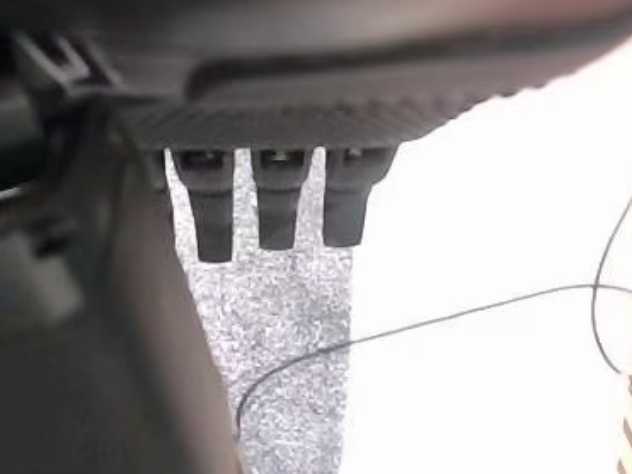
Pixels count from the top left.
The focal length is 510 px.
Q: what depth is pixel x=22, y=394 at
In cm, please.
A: Approx. 5.7 cm.
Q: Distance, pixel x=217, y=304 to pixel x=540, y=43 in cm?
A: Approx. 49.5 cm.
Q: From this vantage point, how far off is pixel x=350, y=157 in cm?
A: Approx. 10.6 cm.
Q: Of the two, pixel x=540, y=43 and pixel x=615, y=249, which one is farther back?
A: Pixel x=615, y=249.
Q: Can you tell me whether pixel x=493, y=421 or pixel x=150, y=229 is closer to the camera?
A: Pixel x=150, y=229.
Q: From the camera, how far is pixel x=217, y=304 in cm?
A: Approx. 53.0 cm.
